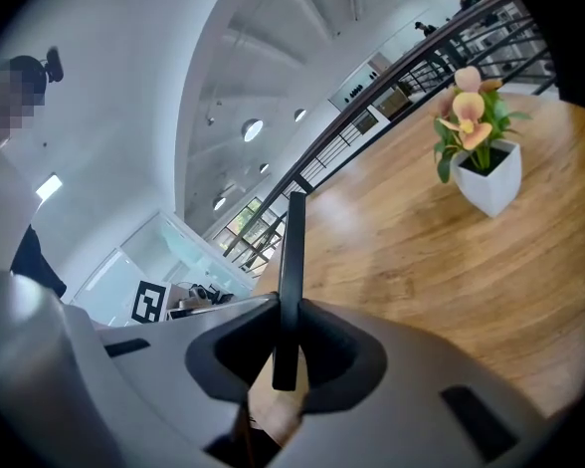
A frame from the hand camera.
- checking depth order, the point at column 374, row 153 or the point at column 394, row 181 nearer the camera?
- the point at column 394, row 181
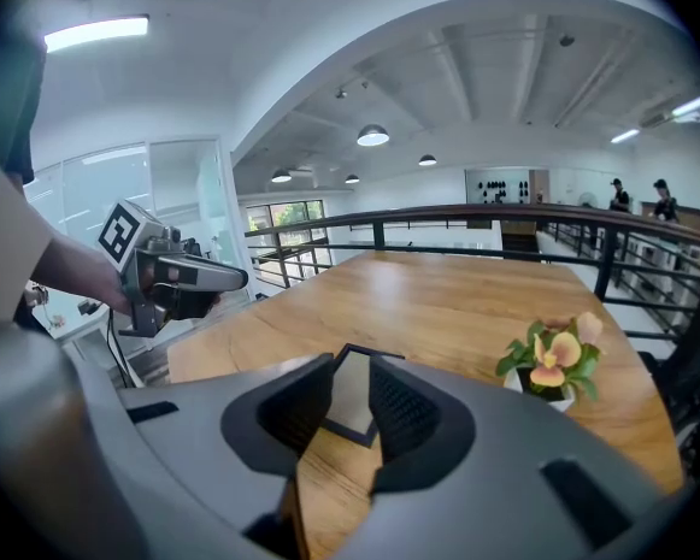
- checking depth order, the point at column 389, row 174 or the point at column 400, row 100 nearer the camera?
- the point at column 400, row 100
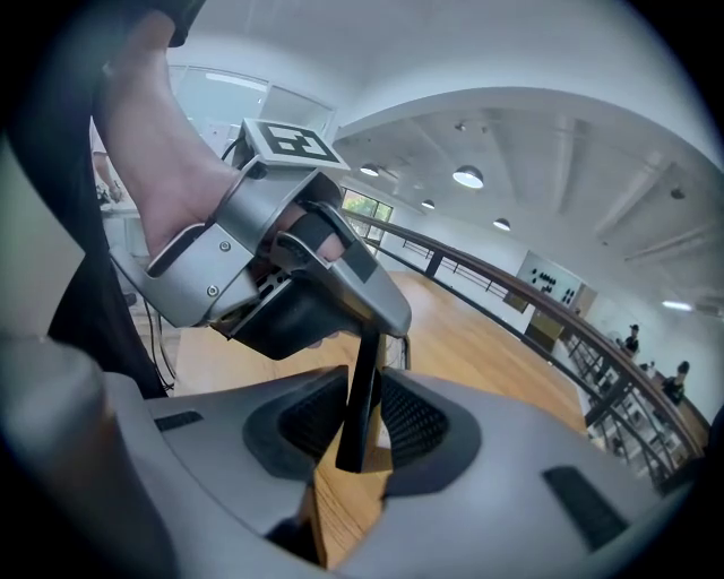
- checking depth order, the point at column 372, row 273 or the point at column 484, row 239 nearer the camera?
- the point at column 372, row 273
